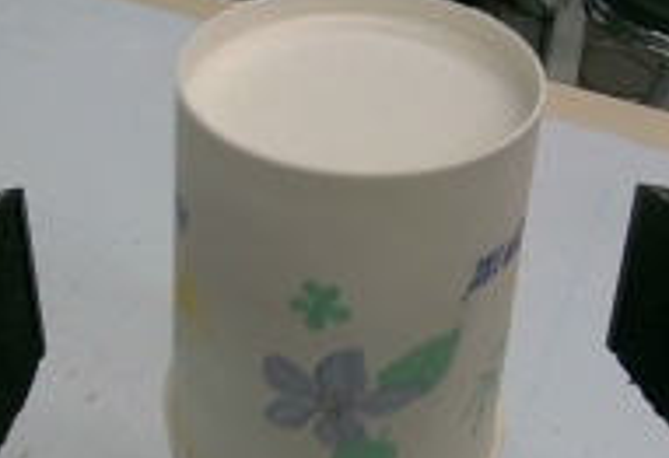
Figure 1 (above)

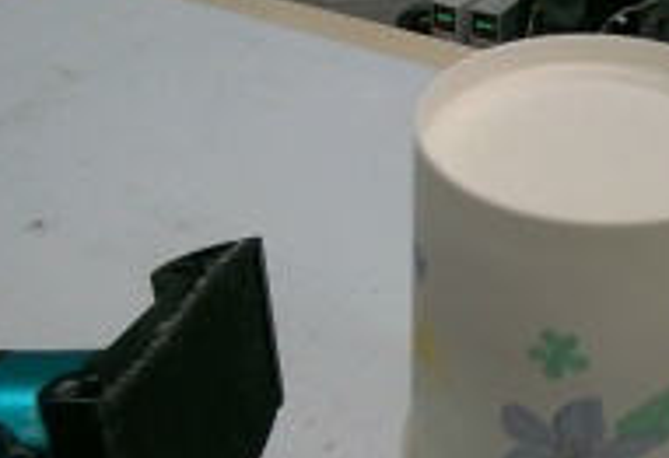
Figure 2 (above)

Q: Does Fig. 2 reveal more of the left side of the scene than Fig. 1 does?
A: Yes
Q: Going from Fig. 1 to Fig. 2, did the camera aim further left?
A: Yes
